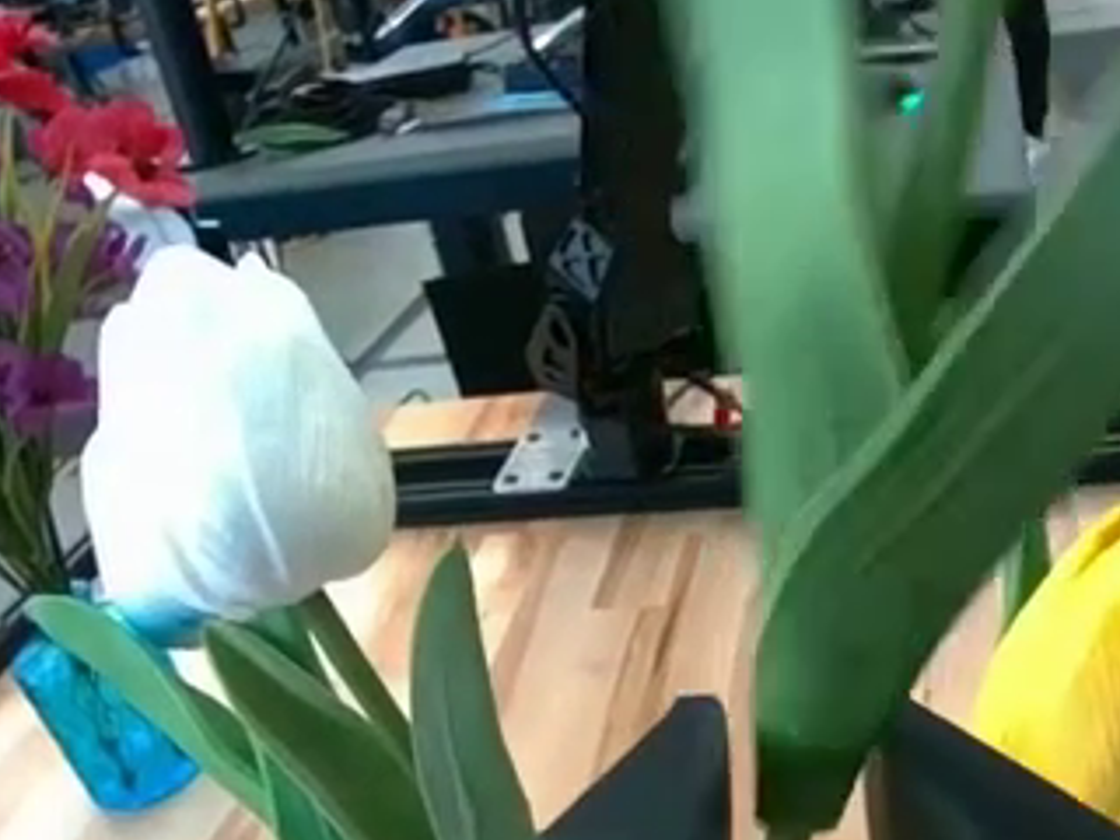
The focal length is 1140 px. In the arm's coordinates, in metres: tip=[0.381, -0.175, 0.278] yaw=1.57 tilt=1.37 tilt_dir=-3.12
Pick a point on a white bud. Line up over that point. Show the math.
White bud: pixel (232, 432)
Spot straight below the gripper: (800, 743)
Gap right in the picture ~ -0.067 m
Gap up in the picture ~ 0.044 m
Picture right, in the arm's axes = (cos(yaw), sin(yaw)) = (cos(1.57), sin(1.57)) = (0.001, 1.000)
Picture up, in the arm's axes = (-sin(yaw), cos(yaw)) = (-1.000, 0.001)
Move = gap right * picture right + gap up * picture up = -0.067 * (0.001, 1.000) + 0.044 * (-1.000, 0.001) = (-0.044, -0.067) m
New position = tip + move = (0.381, -0.175) + (-0.044, -0.067) = (0.337, -0.242) m
Length of the move = sqrt((-0.044)**2 + (-0.067)**2) = 0.080 m
Lined up before moving (within 0.02 m)? 0.080 >= 0.02, so no
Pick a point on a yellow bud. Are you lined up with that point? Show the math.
Yellow bud: pixel (1118, 666)
Spot straight below the gripper: (800, 743)
Gap right in the picture ~ 0.041 m
Gap up in the picture ~ 0.031 m
Picture right, in the arm's axes = (cos(yaw), sin(yaw)) = (cos(1.57), sin(1.57)) = (0.001, 1.000)
Picture up, in the arm's axes = (-sin(yaw), cos(yaw)) = (-1.000, 0.001)
Move = gap right * picture right + gap up * picture up = 0.041 * (0.001, 1.000) + 0.031 * (-1.000, 0.001) = (-0.031, 0.041) m
New position = tip + move = (0.381, -0.175) + (-0.031, 0.041) = (0.350, -0.134) m
Length of the move = sqrt((-0.031)**2 + 0.041**2) = 0.051 m
Lined up (within 0.02 m)? 0.051 >= 0.02, so no
